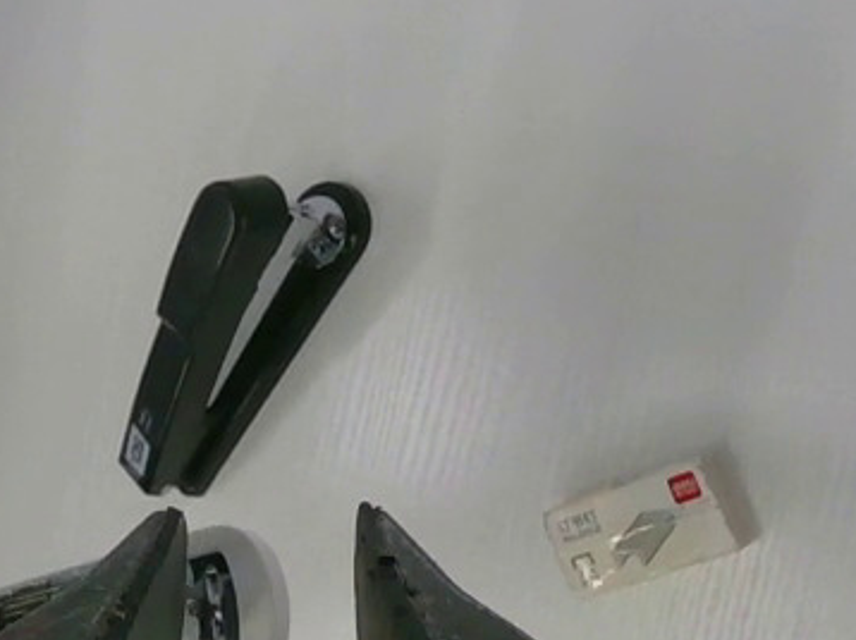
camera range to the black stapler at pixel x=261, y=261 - 34.3 centimeters
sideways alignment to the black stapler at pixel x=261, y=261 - left: 0.7 centimeters
